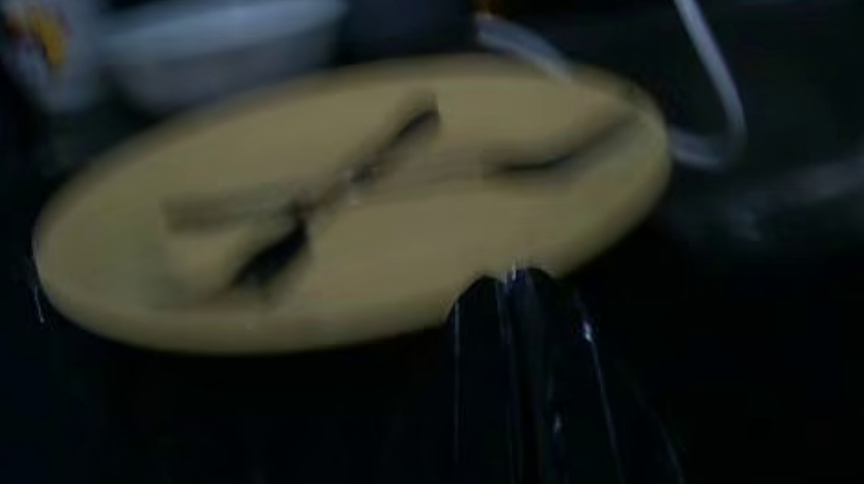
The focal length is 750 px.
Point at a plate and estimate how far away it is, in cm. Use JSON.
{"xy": [360, 199], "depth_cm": 25.8}
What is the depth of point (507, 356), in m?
0.085
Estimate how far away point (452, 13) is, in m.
0.541
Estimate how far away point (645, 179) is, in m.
0.210
